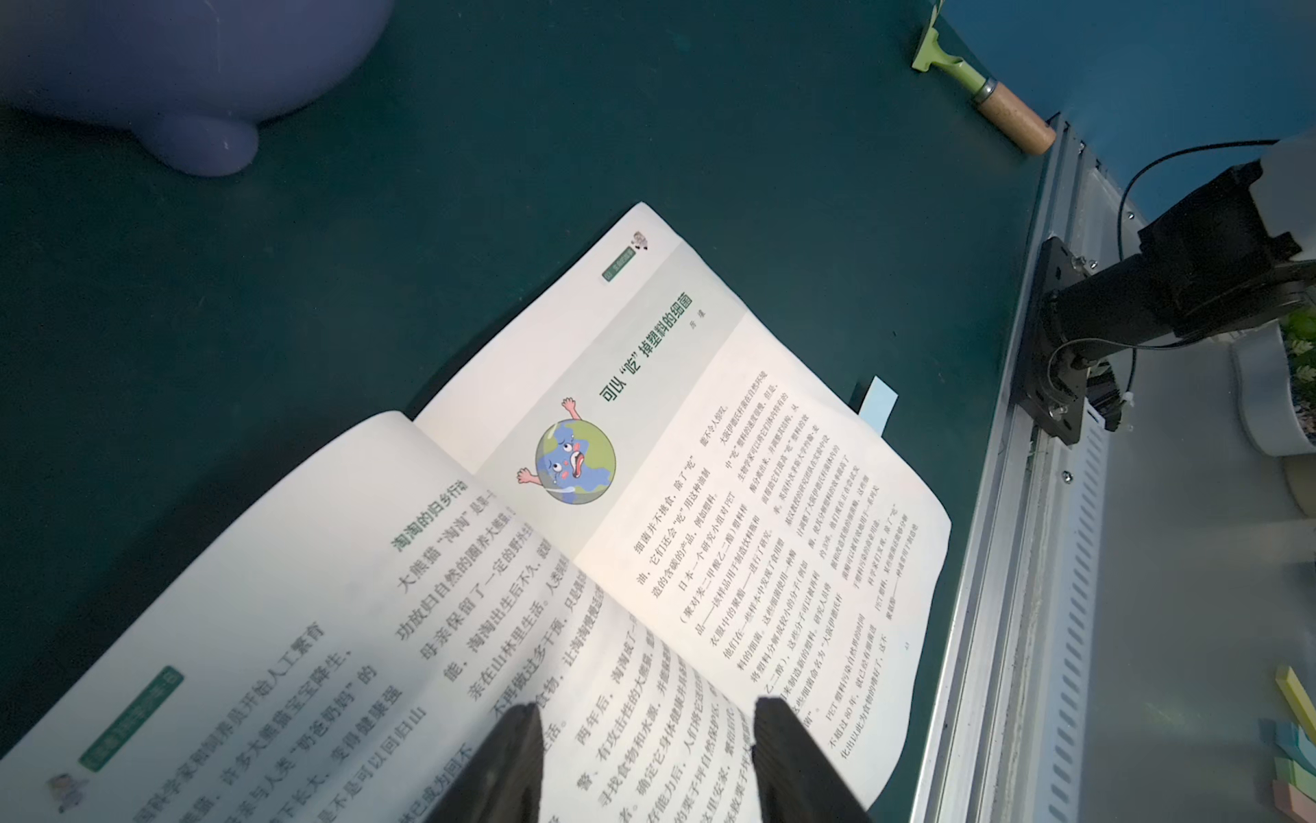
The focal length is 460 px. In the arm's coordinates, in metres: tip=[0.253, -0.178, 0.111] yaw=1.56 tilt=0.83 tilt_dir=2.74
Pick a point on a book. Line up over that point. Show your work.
Book: at (637, 538)
Spot straight below the gripper: (583, 645)
Error right in the picture ≈ 0.030 m
Error up in the picture ≈ 0.033 m
Picture right, in the arm's axes = (cos(yaw), sin(yaw)) = (cos(1.56), sin(1.56)) = (0.011, 1.000)
Picture up, in the arm's axes = (-sin(yaw), cos(yaw)) = (-1.000, 0.011)
Move = error right × picture right + error up × picture up = 0.030 × (0.011, 1.000) + 0.033 × (-1.000, 0.011) = (-0.033, 0.030) m
Goal = tip + move = (0.253, -0.178) + (-0.033, 0.030) = (0.220, -0.148) m
Length of the move = √((-0.033)² + 0.030²) = 0.045 m
Lined up already (within 0.02 m)? 0.045 ≥ 0.02, so no
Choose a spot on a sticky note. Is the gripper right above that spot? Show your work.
Sticky note: at (879, 401)
Spot straight below the gripper: (583, 645)
Error right in the picture ≈ 0.190 m
Error up in the picture ≈ 0.113 m
Picture right, in the arm's axes = (cos(yaw), sin(yaw)) = (cos(1.56), sin(1.56)) = (0.011, 1.000)
Picture up, in the arm's axes = (-sin(yaw), cos(yaw)) = (-1.000, 0.011)
Move = error right × picture right + error up × picture up = 0.190 × (0.011, 1.000) + 0.113 × (-1.000, 0.011) = (-0.111, 0.191) m
Goal = tip + move = (0.253, -0.178) + (-0.111, 0.191) = (0.142, 0.013) m
Length of the move = √((-0.111)² + 0.191²) = 0.221 m
Lined up (within 0.02 m)? 0.221 ≥ 0.02, so no
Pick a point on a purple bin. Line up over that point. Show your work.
Purple bin: at (180, 73)
Spot straight below the gripper: (583, 645)
Error right in the picture ≈ -0.129 m
Error up in the picture ≈ 0.153 m
Picture right, in the arm's axes = (cos(yaw), sin(yaw)) = (cos(1.56), sin(1.56)) = (0.011, 1.000)
Picture up, in the arm's axes = (-sin(yaw), cos(yaw)) = (-1.000, 0.011)
Move = error right × picture right + error up × picture up = -0.129 × (0.011, 1.000) + 0.153 × (-1.000, 0.011) = (-0.154, -0.127) m
Goal = tip + move = (0.253, -0.178) + (-0.154, -0.127) = (0.099, -0.305) m
Length of the move = √((-0.154)² + (-0.127)²) = 0.200 m
Lined up already (within 0.02 m)? 0.200 ≥ 0.02, so no
